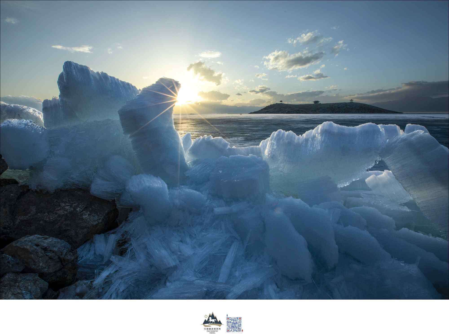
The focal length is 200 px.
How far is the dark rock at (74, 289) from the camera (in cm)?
109.5
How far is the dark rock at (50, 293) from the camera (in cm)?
104.1
